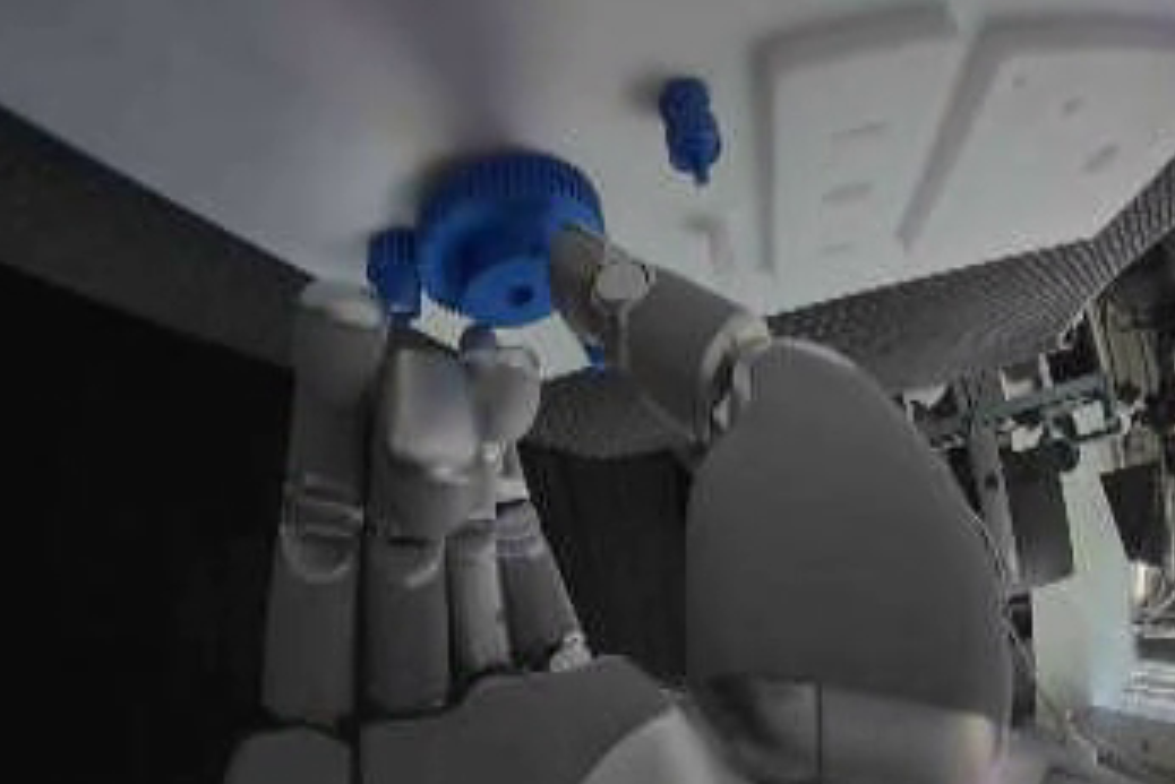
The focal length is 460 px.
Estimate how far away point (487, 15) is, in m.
0.081
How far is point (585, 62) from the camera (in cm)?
9.5
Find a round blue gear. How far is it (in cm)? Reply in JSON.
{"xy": [487, 229], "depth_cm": 12.3}
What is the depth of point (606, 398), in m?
0.378
